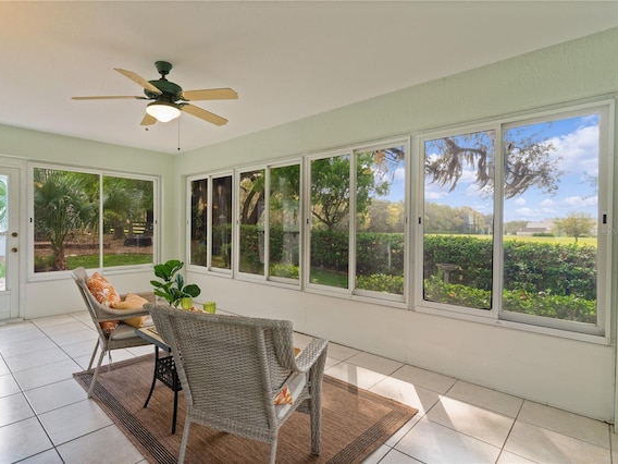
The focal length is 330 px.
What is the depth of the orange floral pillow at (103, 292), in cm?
272.5
